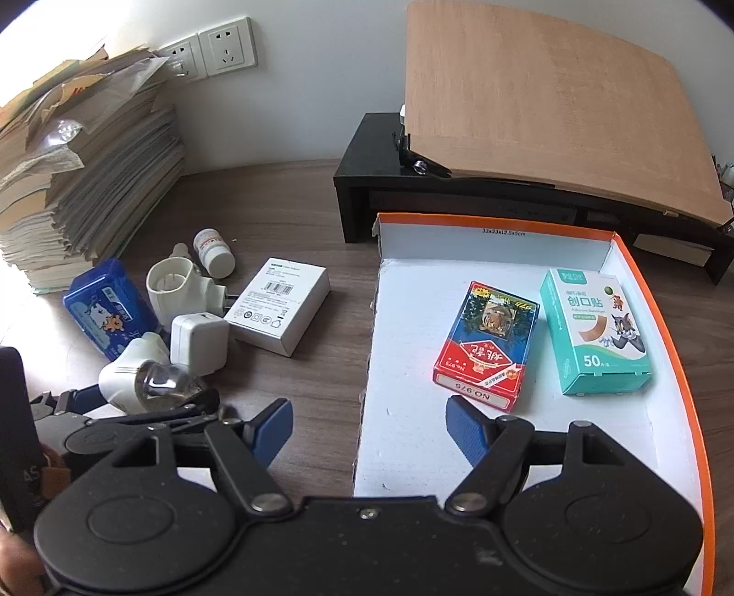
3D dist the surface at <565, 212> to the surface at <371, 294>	19.5cm
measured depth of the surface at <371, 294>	28.3cm
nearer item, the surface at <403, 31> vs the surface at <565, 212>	the surface at <565, 212>
